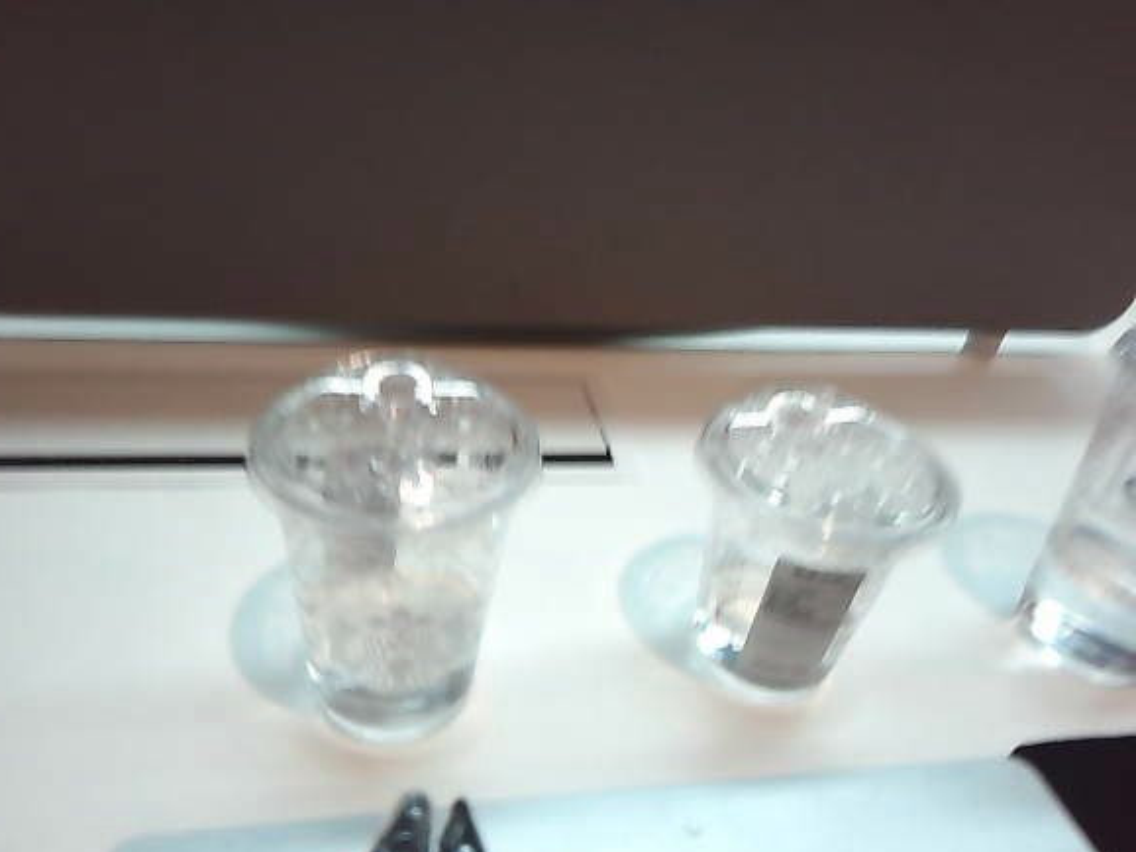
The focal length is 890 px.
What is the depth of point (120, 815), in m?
0.31
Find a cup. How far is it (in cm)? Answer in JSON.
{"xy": [393, 466], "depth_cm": 28.8}
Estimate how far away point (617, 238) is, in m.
0.57
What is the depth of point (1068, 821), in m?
0.32
